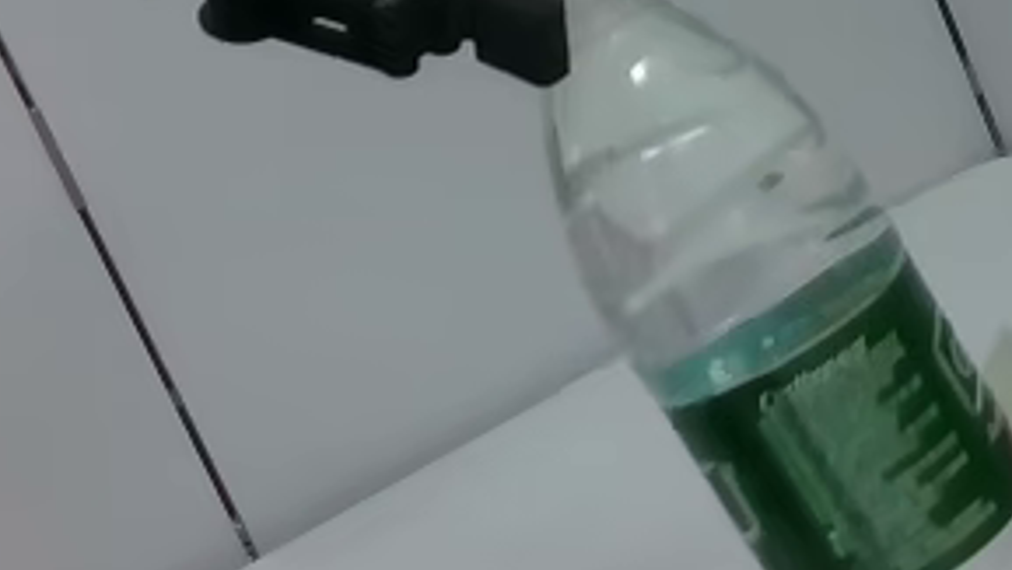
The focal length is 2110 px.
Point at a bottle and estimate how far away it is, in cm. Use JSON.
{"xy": [747, 267], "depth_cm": 40.9}
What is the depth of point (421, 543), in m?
0.842
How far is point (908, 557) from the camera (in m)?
0.417
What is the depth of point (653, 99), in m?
0.414
